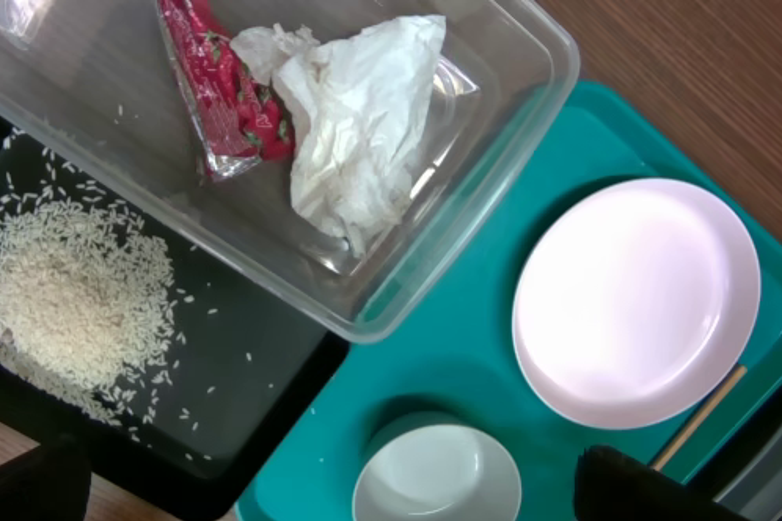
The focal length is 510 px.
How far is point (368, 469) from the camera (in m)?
0.392
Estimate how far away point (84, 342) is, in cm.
36.3
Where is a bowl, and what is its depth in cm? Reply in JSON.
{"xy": [438, 480], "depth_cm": 40.6}
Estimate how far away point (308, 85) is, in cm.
28.3
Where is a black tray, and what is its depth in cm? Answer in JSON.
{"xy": [195, 493], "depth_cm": 38.5}
